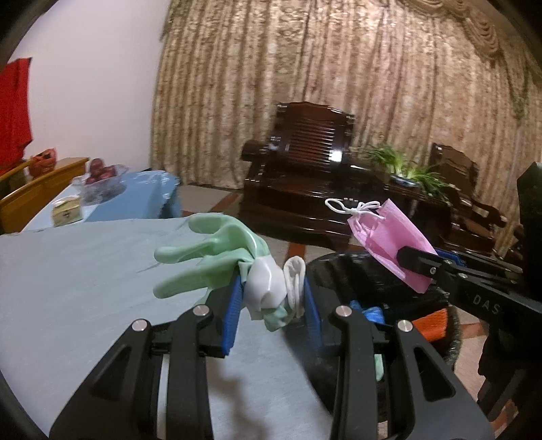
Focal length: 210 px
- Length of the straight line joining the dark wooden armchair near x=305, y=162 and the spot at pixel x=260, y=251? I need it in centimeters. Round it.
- About 172 cm apart.
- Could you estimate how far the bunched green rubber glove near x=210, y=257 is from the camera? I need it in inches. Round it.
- Its depth is about 5 in.
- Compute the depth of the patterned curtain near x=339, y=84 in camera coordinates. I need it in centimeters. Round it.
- It's roughly 158 cm from the lens.
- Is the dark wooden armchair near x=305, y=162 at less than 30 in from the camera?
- No.
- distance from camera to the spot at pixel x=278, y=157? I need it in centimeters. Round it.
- Somewhere near 175 cm.
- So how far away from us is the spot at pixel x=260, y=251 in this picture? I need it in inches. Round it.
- Roughly 5 in from the viewpoint.
